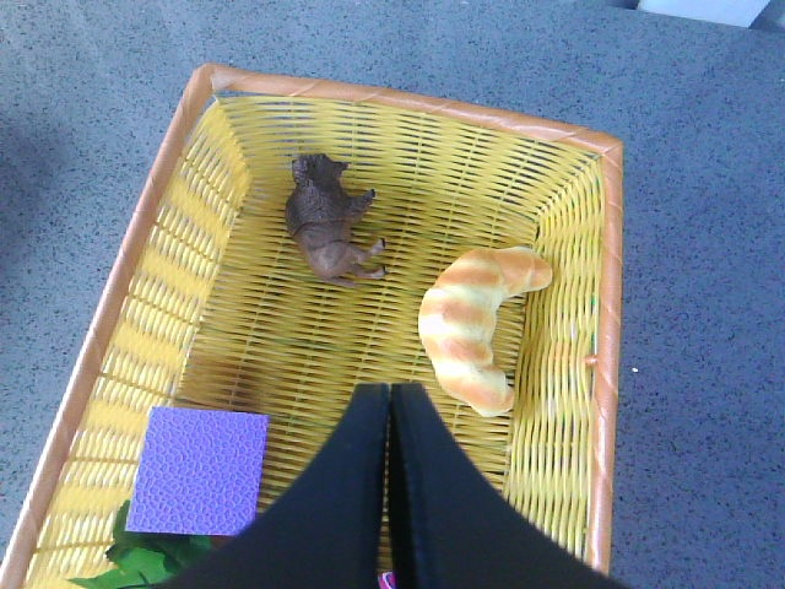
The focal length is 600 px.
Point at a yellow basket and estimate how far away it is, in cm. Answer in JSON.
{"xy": [216, 318], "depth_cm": 39.8}
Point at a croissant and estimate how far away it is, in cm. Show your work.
Pixel: (459, 307)
Edge pixels: (453, 396), (499, 249)
Size in the image = √((499 − 453)² + (396 − 249)²) = 154 px
Physical size ≈ 9.8 cm
Distance from the camera = focal length × physical size / size in the image = 600 × 9.8 / 154 = 38.2 cm
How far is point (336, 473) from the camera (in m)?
0.08
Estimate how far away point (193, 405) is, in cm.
37.7
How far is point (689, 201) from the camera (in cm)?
45.7
